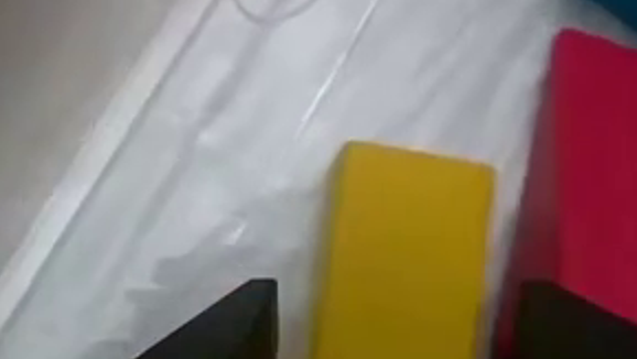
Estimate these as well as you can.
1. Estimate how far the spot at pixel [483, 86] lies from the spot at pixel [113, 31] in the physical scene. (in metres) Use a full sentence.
The distance of the spot at pixel [113, 31] from the spot at pixel [483, 86] is about 0.069 meters.
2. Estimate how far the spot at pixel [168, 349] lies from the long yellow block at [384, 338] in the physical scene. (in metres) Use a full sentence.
The distance of the long yellow block at [384, 338] from the spot at pixel [168, 349] is about 0.040 meters.
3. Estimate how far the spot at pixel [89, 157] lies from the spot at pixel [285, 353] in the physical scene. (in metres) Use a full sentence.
The distance of the spot at pixel [285, 353] from the spot at pixel [89, 157] is about 0.048 meters.
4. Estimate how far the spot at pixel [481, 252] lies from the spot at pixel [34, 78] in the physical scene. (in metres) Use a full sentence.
The distance of the spot at pixel [34, 78] from the spot at pixel [481, 252] is about 0.082 meters.
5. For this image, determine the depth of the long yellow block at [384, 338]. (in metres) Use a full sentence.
In camera coordinates, the long yellow block at [384, 338] has a depth of 0.110 meters.
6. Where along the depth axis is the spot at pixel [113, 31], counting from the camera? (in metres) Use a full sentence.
From where the picture was taken, the spot at pixel [113, 31] is about 0.128 meters away.
